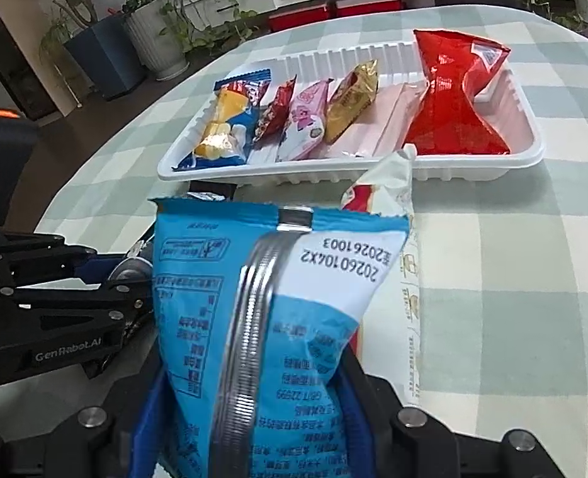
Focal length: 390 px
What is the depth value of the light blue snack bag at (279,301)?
I'd estimate 84mm.
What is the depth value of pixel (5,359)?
I'd estimate 107mm.
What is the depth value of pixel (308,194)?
I'd estimate 253mm.
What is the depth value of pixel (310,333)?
I'd estimate 83mm.
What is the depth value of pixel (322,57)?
I'd estimate 360mm.
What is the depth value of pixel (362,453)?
I'd estimate 69mm.
